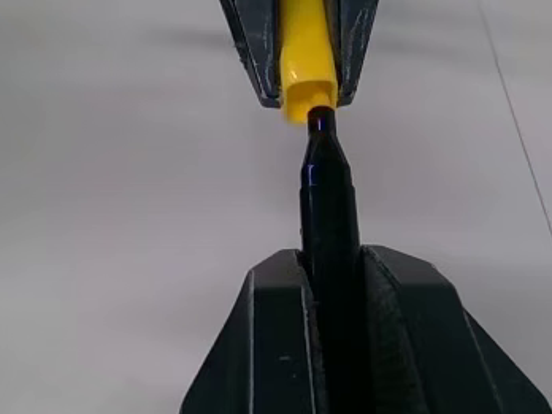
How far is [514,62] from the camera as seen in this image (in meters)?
0.37

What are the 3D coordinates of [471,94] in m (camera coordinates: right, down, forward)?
(0.103, -0.059, 0.339)

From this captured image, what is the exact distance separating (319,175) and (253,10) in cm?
3.6

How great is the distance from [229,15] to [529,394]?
8.6 cm

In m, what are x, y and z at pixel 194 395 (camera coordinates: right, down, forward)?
(-0.009, 0.021, 0.067)

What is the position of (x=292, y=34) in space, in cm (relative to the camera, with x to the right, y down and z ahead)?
(0.3, -3.2, 11.7)

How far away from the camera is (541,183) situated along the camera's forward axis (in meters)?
0.31

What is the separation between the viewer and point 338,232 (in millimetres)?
96

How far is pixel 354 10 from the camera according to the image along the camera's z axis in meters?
0.12

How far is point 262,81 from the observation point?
4.72 inches

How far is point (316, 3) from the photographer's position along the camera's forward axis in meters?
0.12

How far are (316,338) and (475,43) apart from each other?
0.33 metres

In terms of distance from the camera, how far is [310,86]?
0.371 ft

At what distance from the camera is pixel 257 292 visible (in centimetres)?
7.8

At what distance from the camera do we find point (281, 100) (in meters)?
0.12
